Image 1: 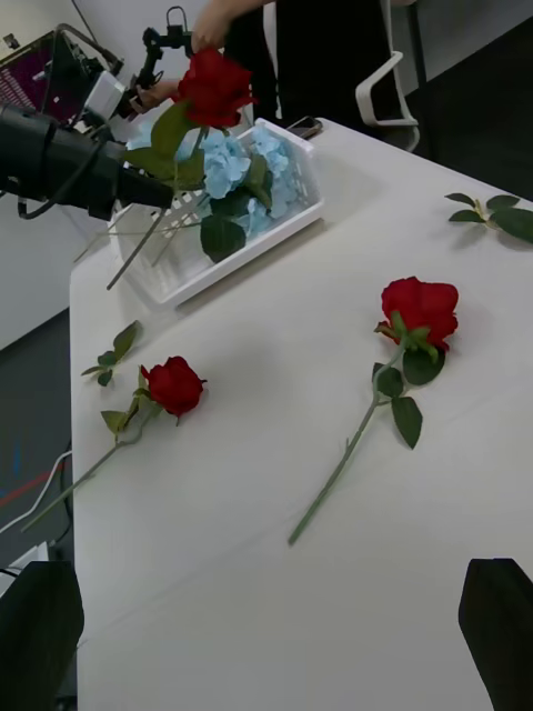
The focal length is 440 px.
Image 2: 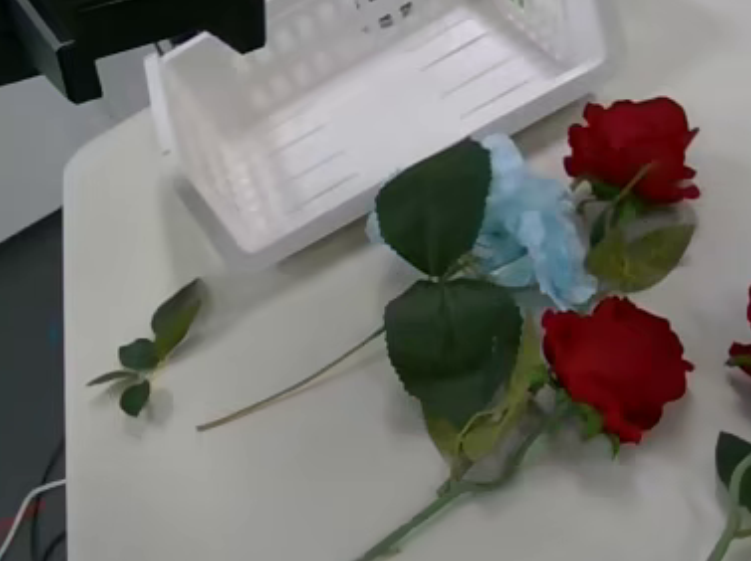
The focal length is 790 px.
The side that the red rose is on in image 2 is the right.
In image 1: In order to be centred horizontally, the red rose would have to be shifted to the right.
